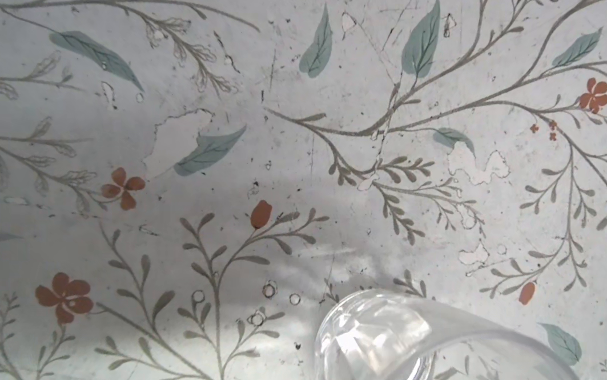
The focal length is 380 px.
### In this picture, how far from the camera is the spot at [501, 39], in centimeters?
Its depth is about 17.6 centimeters.

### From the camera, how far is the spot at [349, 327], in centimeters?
16.7 centimeters, roughly.

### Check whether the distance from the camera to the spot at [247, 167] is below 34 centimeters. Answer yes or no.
yes

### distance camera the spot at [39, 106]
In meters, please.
0.148 meters from the camera.

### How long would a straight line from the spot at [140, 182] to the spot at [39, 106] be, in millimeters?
Estimated: 43 millimeters.

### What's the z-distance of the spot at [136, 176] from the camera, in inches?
The camera is 6.0 inches from the spot at [136, 176].

